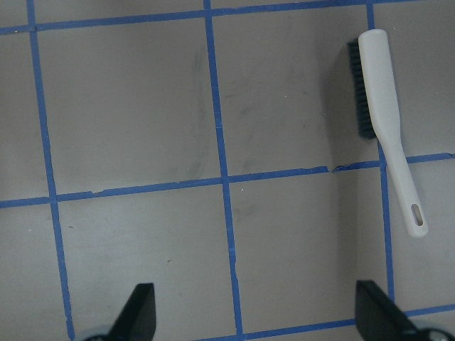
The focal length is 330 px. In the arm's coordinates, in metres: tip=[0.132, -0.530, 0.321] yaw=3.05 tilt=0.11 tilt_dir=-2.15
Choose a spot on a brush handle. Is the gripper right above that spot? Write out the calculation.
Brush handle: at (373, 42)
Going straight down, the gripper lands at: (226, 212)
Error right in the picture ~ 0.192 m
Error up in the picture ~ 0.225 m
Picture right, in the arm's axes = (cos(yaw), sin(yaw)) = (cos(3.05), sin(3.05)) = (-0.996, 0.091)
Picture up, in the arm's axes = (-sin(yaw), cos(yaw)) = (-0.091, -0.996)
Move = error right * picture right + error up * picture up = 0.192 * (-0.996, 0.091) + 0.225 * (-0.091, -0.996) = (-0.212, -0.207) m
Goal = tip + move = (0.132, -0.530) + (-0.212, -0.207) = (-0.080, -0.737) m
Distance to move = sqrt((-0.212)**2 + (-0.207)**2) = 0.296 m
Lined up (within 0.02 m)? 0.296 >= 0.02, so no
